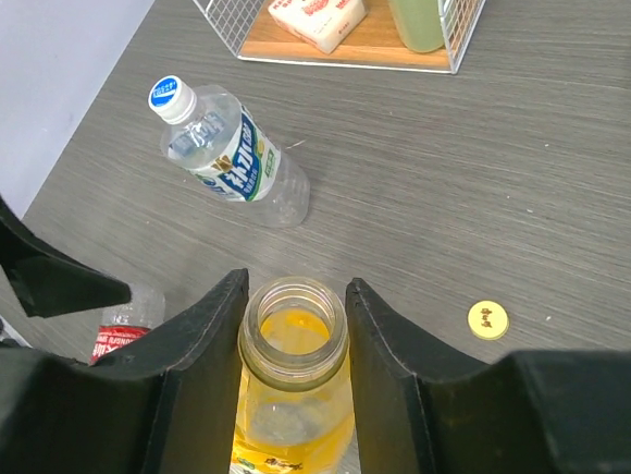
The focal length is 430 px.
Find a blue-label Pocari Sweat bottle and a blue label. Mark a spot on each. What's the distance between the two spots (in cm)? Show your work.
Blue-label Pocari Sweat bottle: pixel (211, 136), depth: about 32.3 cm
Blue label: pixel (163, 93), depth: about 30.3 cm
Difference across the image: about 4.0 cm
Depth difference = 32.3 - 30.3 = 2.0 cm
Distance = sqrt(difference across the image^2 + depth difference^2) = sqrt(4.0^2 + 2.0^2) = 4.5 cm
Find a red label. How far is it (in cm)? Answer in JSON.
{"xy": [112, 337], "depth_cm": 43.3}
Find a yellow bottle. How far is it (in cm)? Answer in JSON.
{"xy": [294, 429], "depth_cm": 14.4}
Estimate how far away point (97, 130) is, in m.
0.676
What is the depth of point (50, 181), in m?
0.681
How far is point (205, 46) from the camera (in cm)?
63.1
